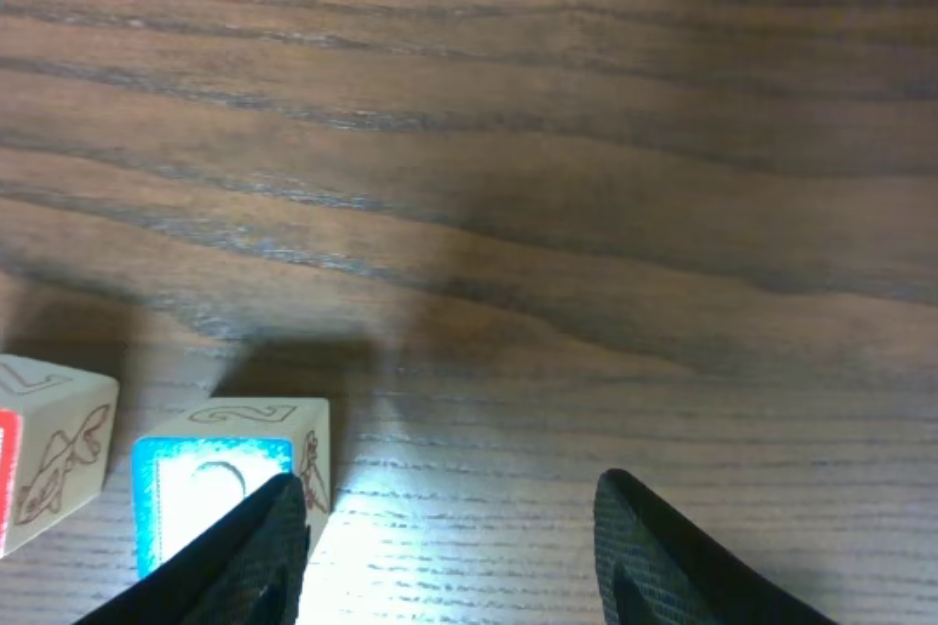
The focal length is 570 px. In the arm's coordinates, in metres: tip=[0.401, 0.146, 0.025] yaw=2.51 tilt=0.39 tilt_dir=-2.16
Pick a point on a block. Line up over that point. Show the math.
Block: at (2, 417)
Going straight down, the gripper lands at: (445, 453)
Error right in the picture ≈ -0.081 m
Error up in the picture ≈ 0.015 m
Picture right, in the arm's axes = (cos(yaw), sin(yaw)) = (cos(2.51), sin(2.51)) = (-0.807, 0.590)
Picture up, in the arm's axes = (-sin(yaw), cos(yaw)) = (-0.590, -0.807)
Move = error right · picture right + error up · picture up = -0.081 · (-0.807, 0.590) + 0.015 · (-0.590, -0.807) = (0.057, -0.060) m
Target = tip + move = (0.401, 0.146) + (0.057, -0.060) = (0.458, 0.086) m
Length of the move = √(0.057² + (-0.060)²) = 0.083 m
Already lined up (within 0.02 m)? 0.083 ≥ 0.02, so no
